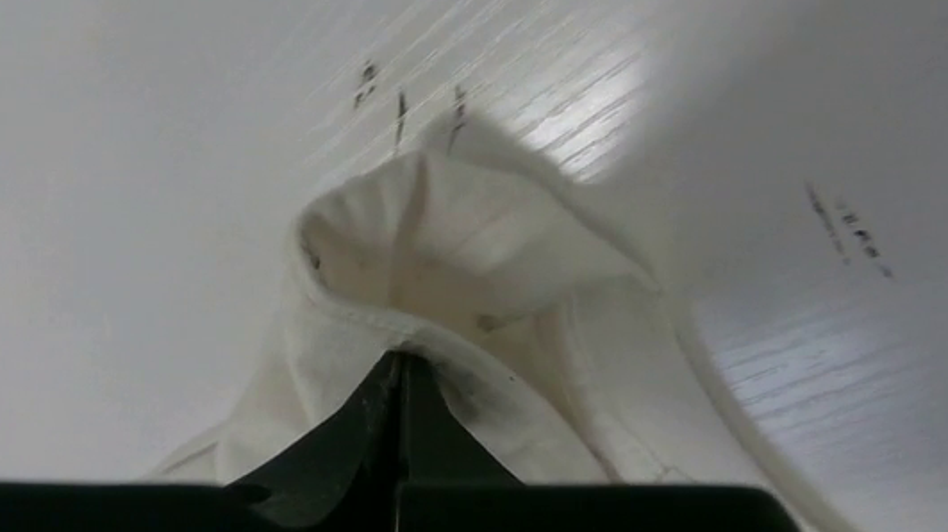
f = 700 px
Fingertips to the cloth @ (x=441, y=257), what's the distance? Round it.
Answer:
Approx. 3 centimeters
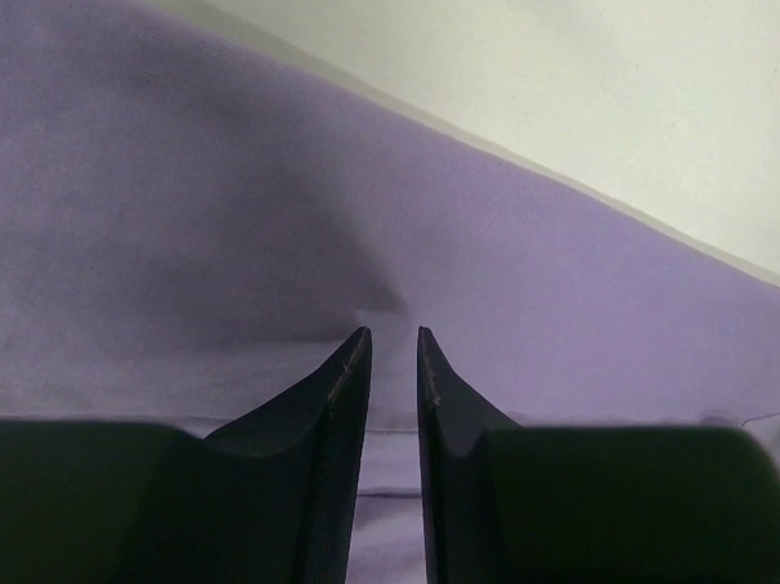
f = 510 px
Fingertips to the purple cloth @ (x=213, y=211), what's the distance? Round it.
Answer:
Approx. 6 centimeters
